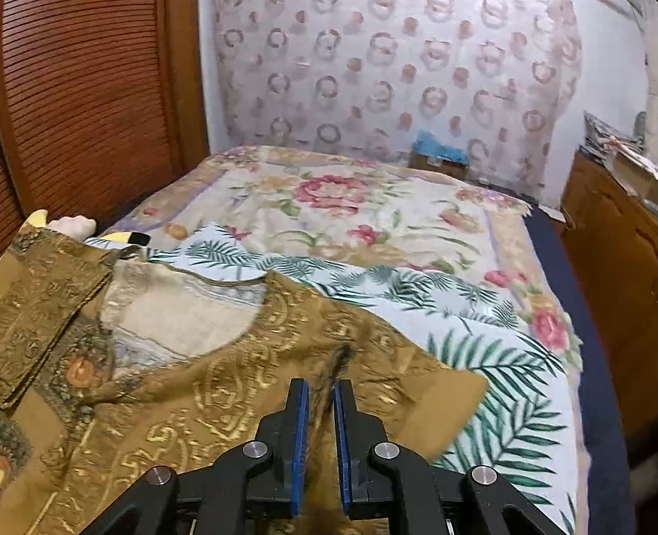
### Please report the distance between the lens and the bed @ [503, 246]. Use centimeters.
85.7 cm.

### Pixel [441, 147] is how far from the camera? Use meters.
1.645 m.

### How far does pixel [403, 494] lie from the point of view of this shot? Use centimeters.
About 5.8 cm.

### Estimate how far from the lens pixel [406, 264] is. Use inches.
29.1 in from the camera.

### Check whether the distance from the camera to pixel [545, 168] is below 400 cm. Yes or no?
Yes

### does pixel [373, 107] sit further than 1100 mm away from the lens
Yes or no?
Yes

